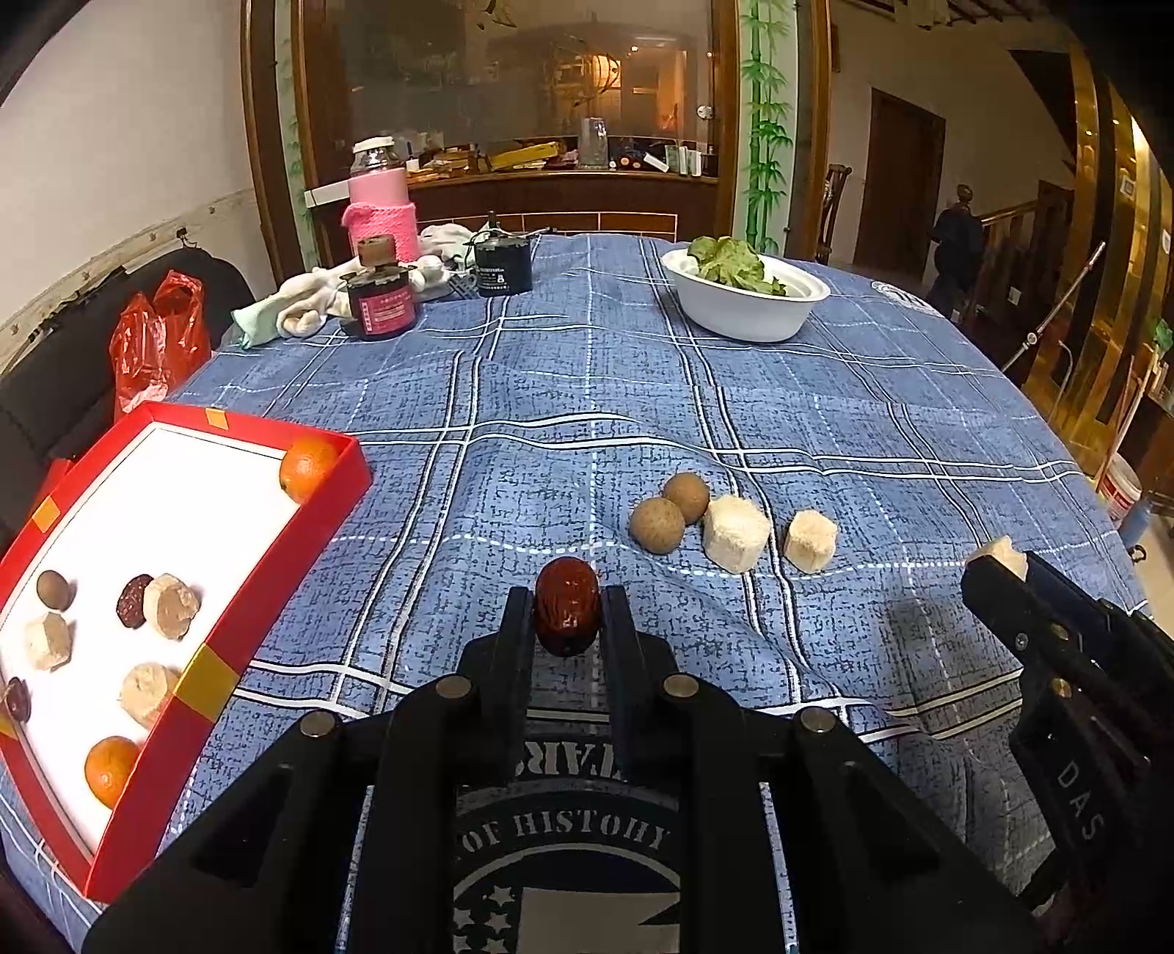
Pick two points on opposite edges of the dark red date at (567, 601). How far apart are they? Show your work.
Real size ≈ 2.8 cm
Opposite edges: (567, 556), (567, 656)
Size in pixels = 656 − 556 = 100 px
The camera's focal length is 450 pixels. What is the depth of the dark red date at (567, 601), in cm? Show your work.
Depth = focal length × real size ÷ size in pixels = 450 × 2.8 ÷ 100 = 12.6 cm
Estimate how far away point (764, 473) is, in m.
0.221
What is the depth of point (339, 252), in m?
1.193
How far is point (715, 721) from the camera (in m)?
0.068
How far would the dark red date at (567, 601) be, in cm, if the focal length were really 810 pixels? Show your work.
Depth = focal length × real size ÷ size in pixels = 810 × 2.8 ÷ 100 = 22.7 cm
